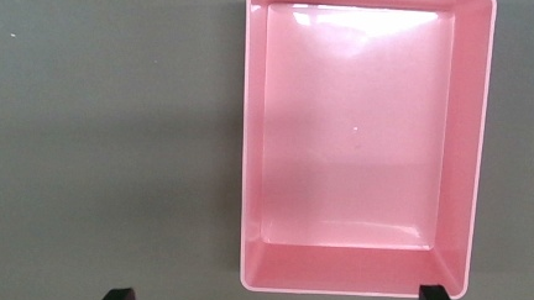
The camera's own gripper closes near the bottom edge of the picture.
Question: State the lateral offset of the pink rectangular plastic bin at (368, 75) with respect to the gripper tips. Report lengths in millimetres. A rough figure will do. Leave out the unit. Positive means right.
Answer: 85

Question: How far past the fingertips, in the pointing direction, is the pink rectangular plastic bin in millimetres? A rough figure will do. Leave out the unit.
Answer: 411

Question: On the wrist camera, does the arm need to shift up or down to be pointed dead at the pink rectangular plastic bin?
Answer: up

